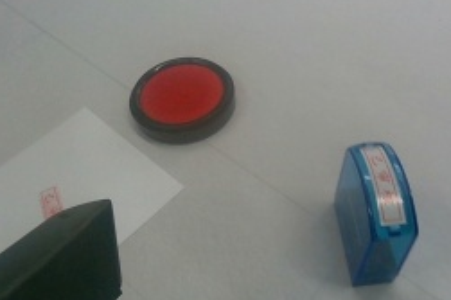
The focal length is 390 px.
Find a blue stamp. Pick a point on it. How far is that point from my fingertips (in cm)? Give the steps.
Where the fingertips would meet: pixel (303, 212), depth ≈ 11.2 cm
Blue stamp: pixel (376, 211), depth ≈ 15.3 cm
Forward = object depth - fingertip depth = 15.3 - 11.2 = 4.1 cm
Right of the fingertips ≈ 3.2 cm
Down from the fingertips ≈ 0.2 cm
Total distance = √(forward² + right² + down²) = √(4.1² + 3.2² + 0.2²) = 5.2 cm
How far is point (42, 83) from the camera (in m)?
0.288
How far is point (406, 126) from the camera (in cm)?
24.8
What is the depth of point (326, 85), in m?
0.271
